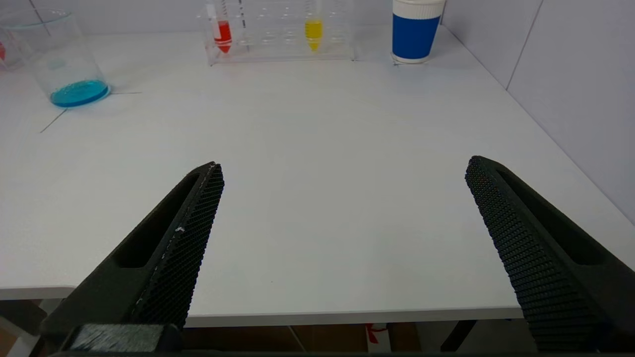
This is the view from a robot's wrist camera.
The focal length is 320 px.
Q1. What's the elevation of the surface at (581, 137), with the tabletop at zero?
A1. 23 mm

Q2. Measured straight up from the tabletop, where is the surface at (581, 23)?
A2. 105 mm

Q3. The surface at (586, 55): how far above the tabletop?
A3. 85 mm

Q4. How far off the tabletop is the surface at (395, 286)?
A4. 0 mm

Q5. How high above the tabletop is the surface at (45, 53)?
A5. 71 mm

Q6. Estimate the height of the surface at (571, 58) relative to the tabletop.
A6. 76 mm

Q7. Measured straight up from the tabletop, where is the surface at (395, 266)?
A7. 0 mm

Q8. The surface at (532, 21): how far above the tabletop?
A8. 86 mm

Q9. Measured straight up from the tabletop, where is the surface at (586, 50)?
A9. 88 mm

